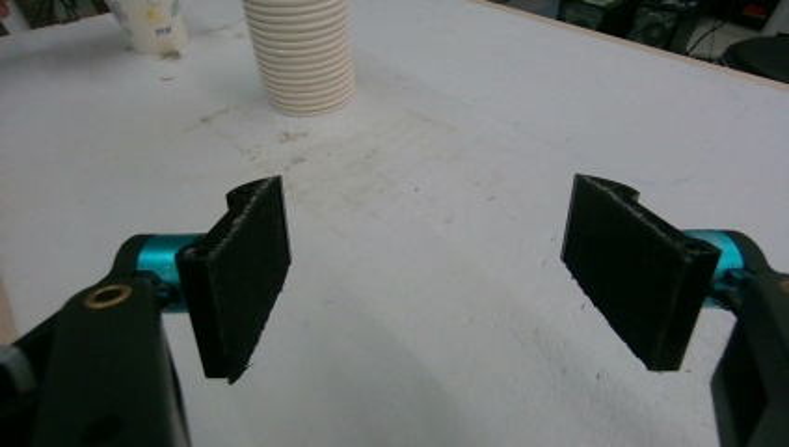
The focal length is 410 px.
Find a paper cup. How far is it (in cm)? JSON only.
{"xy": [296, 27], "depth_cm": 26.5}
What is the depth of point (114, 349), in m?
0.056
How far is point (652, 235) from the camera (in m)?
0.079
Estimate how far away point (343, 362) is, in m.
0.168
